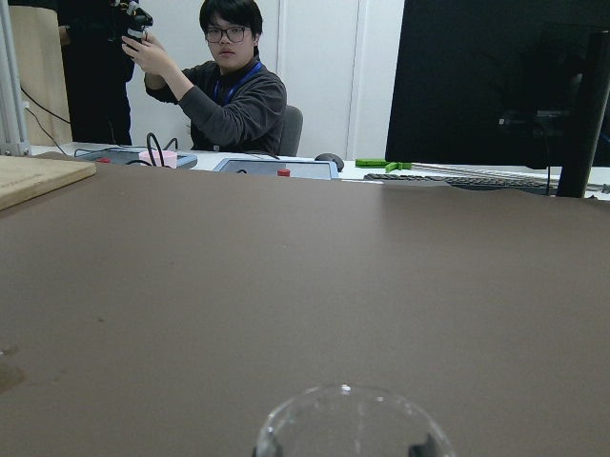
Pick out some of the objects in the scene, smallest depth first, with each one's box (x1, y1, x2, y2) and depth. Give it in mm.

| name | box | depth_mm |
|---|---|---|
| wooden board | [0, 156, 96, 210] | 543 |
| black monitor | [386, 0, 610, 169] | 665 |
| pink container | [139, 150, 177, 169] | 903 |
| blue tray | [214, 158, 338, 180] | 1077 |
| black computer mouse | [315, 153, 344, 172] | 1233 |
| wooden board | [10, 5, 72, 146] | 1278 |
| gray office chair | [278, 105, 303, 157] | 1730 |

